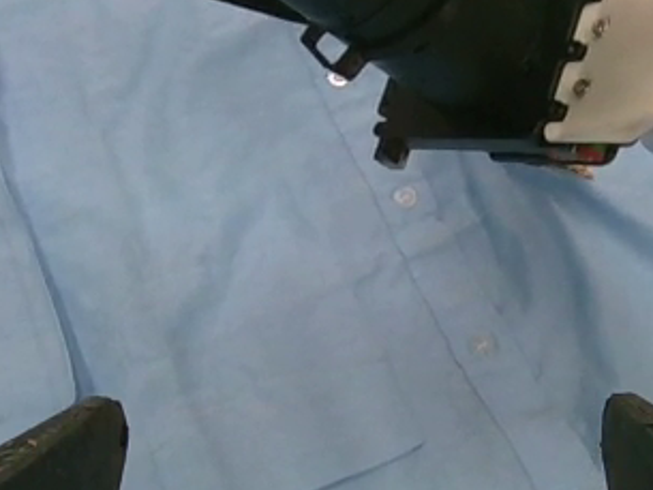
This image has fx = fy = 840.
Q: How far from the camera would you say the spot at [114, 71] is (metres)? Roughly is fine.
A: approximately 0.48 m
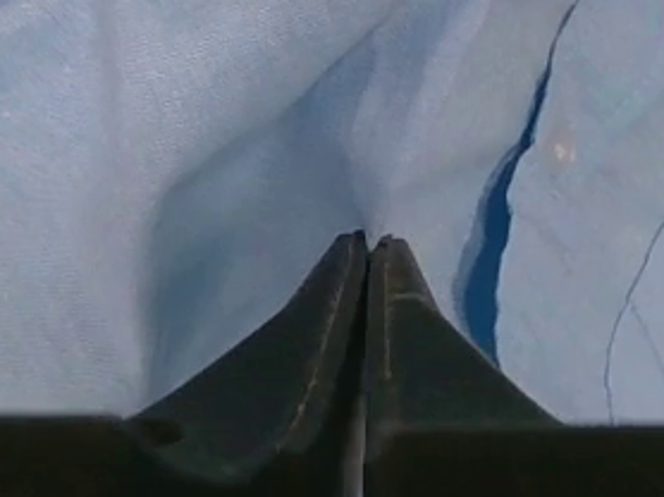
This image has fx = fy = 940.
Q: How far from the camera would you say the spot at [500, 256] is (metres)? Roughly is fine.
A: approximately 0.21 m
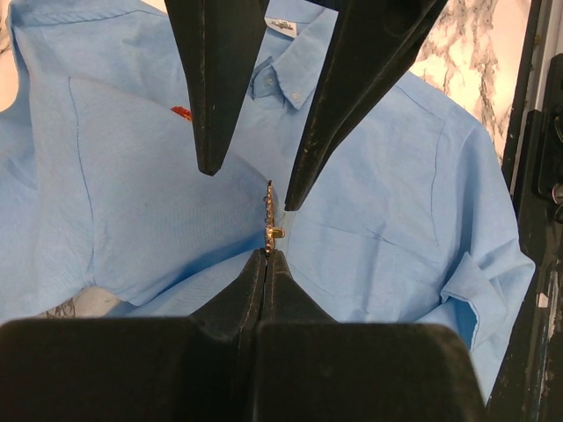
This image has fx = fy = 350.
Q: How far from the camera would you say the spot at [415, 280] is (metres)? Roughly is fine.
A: approximately 0.33 m
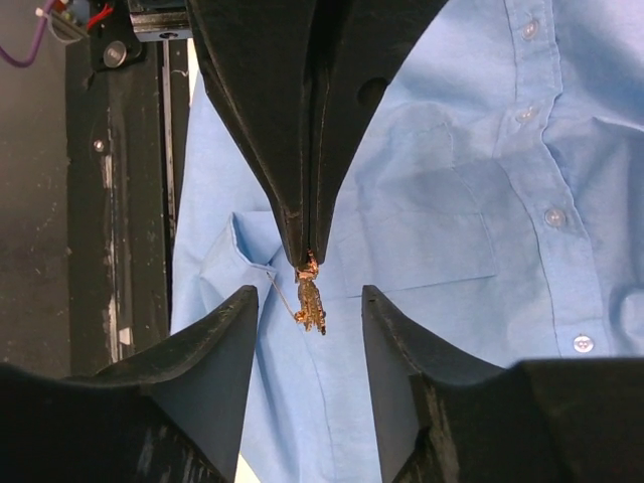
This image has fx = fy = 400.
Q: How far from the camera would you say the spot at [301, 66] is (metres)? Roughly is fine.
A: approximately 0.08 m
